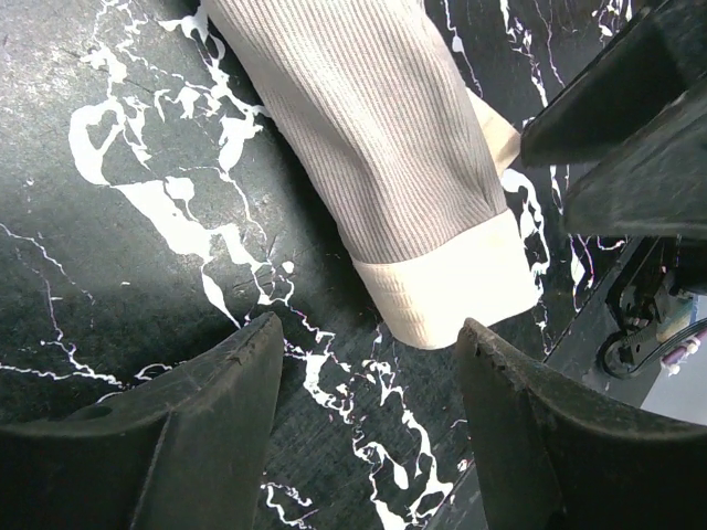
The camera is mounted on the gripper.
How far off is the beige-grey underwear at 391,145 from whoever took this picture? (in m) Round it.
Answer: 0.14 m.
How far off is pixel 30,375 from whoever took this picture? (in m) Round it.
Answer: 0.12 m.
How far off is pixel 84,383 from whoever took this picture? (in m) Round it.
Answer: 0.13 m.
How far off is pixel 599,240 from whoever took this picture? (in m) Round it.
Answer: 0.30 m.
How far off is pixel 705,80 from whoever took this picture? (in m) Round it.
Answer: 0.11 m.
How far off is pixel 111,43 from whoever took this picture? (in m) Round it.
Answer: 0.13 m.
